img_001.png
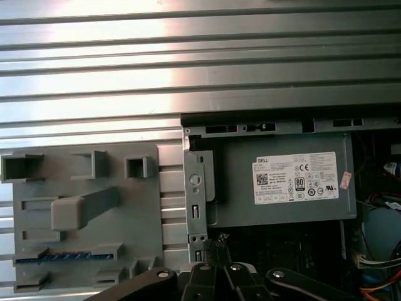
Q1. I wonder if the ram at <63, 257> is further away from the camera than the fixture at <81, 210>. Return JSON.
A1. {"value": true}

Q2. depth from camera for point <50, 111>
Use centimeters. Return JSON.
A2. {"value_cm": 37.8}

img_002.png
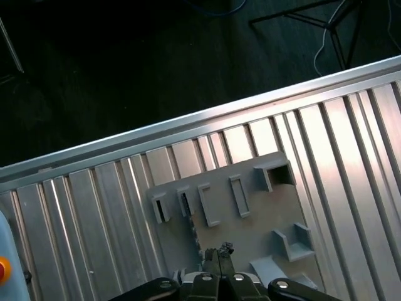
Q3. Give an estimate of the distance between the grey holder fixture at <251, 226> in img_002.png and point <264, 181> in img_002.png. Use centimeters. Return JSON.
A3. {"value_cm": 7.2}

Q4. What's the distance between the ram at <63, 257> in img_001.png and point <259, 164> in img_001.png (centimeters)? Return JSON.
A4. {"value_cm": 31.6}

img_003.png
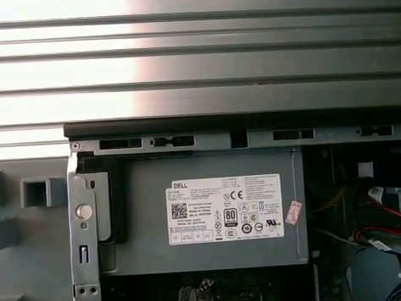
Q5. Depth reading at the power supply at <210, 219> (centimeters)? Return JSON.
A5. {"value_cm": 22.2}

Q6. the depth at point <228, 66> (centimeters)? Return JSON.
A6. {"value_cm": 39.8}

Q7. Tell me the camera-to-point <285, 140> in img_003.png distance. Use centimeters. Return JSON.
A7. {"value_cm": 22.2}

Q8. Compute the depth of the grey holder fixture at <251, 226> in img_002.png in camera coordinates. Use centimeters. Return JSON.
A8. {"value_cm": 35.8}

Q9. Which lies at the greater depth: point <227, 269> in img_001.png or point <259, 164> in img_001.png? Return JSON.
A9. {"value": "point <259, 164> in img_001.png"}

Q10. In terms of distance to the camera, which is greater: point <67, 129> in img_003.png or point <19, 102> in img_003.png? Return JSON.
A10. {"value": "point <19, 102> in img_003.png"}

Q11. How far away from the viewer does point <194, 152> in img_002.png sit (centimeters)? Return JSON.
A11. {"value_cm": 37.0}

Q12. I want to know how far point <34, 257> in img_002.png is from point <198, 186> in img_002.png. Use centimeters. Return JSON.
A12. {"value_cm": 26.1}

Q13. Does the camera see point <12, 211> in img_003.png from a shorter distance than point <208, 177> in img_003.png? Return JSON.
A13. {"value": false}

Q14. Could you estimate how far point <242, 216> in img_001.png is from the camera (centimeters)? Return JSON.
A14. {"value_cm": 22.1}

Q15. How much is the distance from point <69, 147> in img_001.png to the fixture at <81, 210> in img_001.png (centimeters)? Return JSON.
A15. {"value_cm": 17.1}

